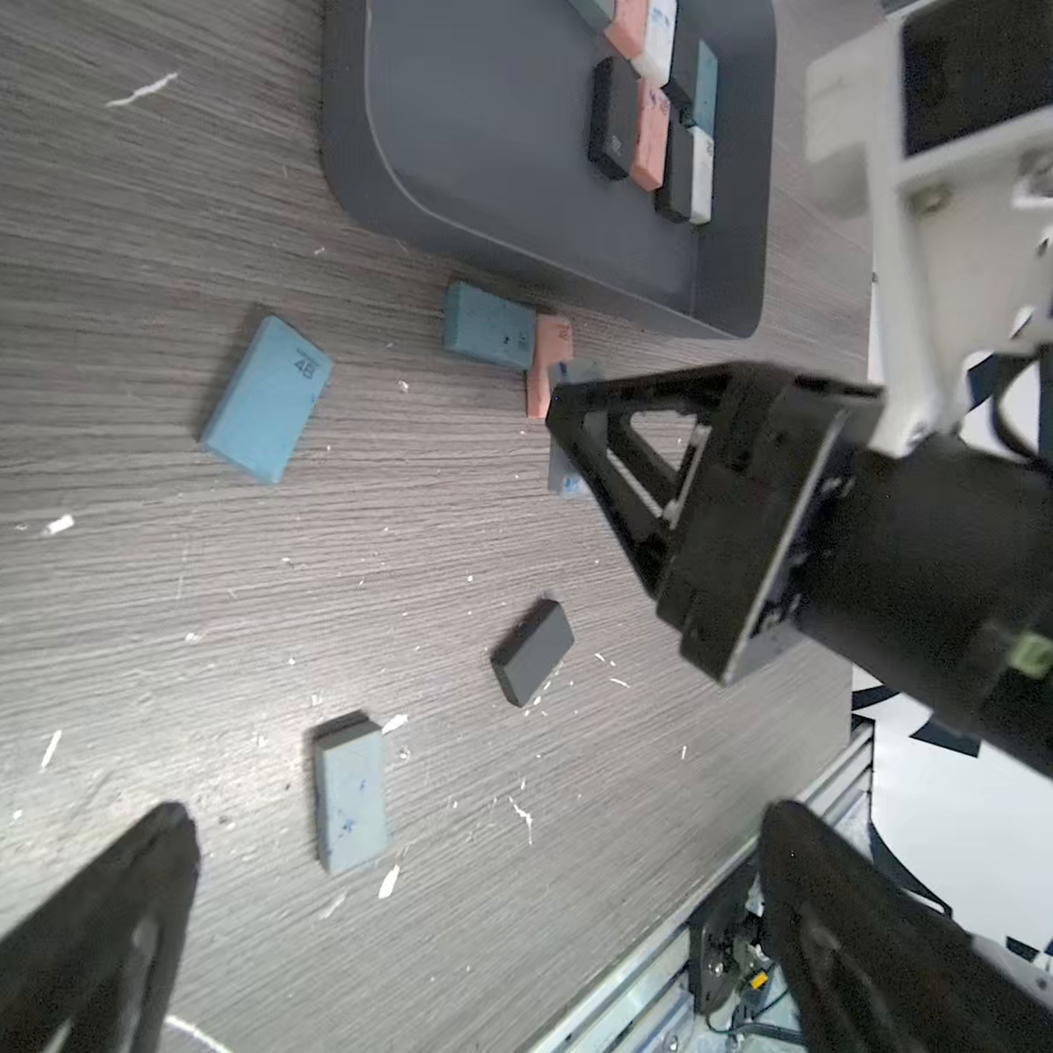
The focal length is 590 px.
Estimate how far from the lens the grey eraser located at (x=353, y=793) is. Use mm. The grey eraser located at (x=353, y=793) sits about 214 mm away.
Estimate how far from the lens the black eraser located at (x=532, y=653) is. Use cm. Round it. Around 28 cm.
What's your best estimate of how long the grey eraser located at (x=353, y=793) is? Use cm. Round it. I'd say 5 cm.
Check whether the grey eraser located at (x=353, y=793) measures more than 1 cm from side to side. Yes.
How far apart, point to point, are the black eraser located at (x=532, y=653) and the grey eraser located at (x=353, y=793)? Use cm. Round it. Roughly 10 cm in a straight line.
